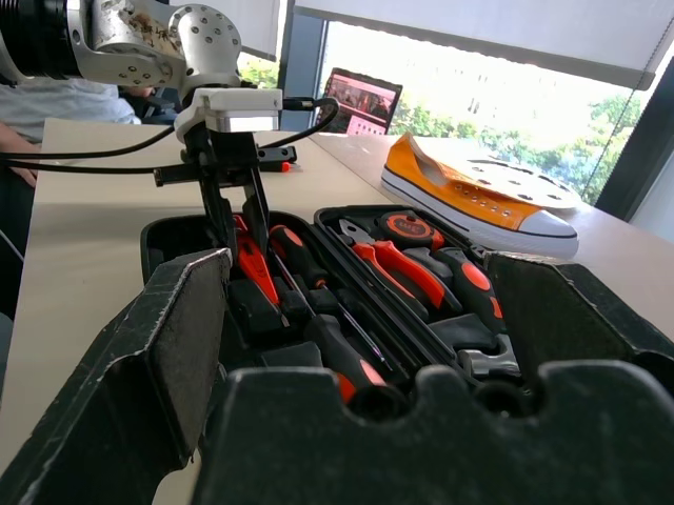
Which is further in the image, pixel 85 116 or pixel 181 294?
pixel 85 116

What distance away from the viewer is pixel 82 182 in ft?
1.377

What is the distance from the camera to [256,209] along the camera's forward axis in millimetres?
329

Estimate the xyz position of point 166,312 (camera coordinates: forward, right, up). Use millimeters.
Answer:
(65, -26, -10)

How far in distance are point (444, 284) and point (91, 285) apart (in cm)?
25.8

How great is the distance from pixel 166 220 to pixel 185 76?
0.355ft

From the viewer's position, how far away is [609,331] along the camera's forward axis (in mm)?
62

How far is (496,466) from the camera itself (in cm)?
4.3

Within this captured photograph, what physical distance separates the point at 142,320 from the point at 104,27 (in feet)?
1.025

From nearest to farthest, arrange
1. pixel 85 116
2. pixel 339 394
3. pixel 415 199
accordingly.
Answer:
pixel 339 394, pixel 415 199, pixel 85 116

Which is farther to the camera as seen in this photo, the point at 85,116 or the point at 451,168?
the point at 85,116

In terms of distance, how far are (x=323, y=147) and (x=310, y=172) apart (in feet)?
0.474

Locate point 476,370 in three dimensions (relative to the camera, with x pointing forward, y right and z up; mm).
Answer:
(249, 87, -73)

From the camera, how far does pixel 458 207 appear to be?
48.1 centimetres

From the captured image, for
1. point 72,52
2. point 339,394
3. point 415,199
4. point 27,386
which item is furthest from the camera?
point 415,199

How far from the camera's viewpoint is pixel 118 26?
0.293 metres

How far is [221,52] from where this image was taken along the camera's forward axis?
0.307 m

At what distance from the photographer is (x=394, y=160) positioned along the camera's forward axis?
568mm

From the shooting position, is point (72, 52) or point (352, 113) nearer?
point (72, 52)

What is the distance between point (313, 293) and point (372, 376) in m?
0.081

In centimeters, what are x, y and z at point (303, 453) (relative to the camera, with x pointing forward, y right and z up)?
(4.4, -0.3, -2.2)

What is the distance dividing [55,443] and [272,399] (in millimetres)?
29

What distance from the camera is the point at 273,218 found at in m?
0.364
